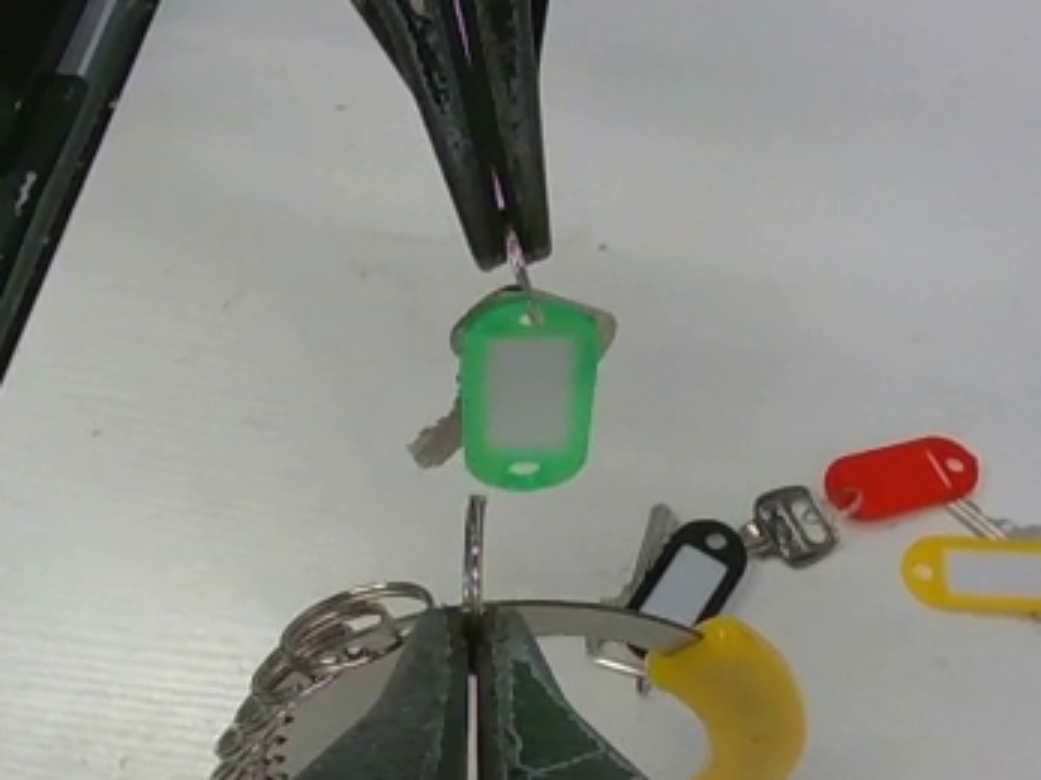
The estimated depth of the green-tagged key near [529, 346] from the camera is 18.0 centimeters.
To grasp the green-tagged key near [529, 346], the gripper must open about 2.2 centimeters.
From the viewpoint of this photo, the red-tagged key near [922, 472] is 34.3 centimeters away.
